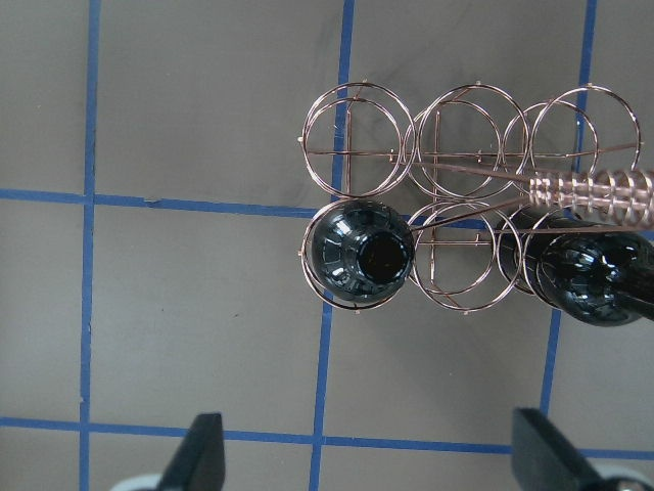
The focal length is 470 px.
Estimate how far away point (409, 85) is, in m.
0.463
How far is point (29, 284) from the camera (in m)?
0.475
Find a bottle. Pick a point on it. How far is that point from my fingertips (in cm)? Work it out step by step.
Where the fingertips would meet: pixel (365, 420), depth ≈ 16.0 cm
Bottle: pixel (362, 242), depth ≈ 22.6 cm
Forward = object depth - fingertip depth = 22.6 - 16.0 = 6.6 cm
Right of the fingertips ≈ 0.3 cm
Down from the fingertips ≈ -6.0 cm
Total distance = √(forward² + right² + down²) = √(6.6² + 0.3² + (-6.0)²) = 8.9 cm
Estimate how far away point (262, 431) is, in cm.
49.7
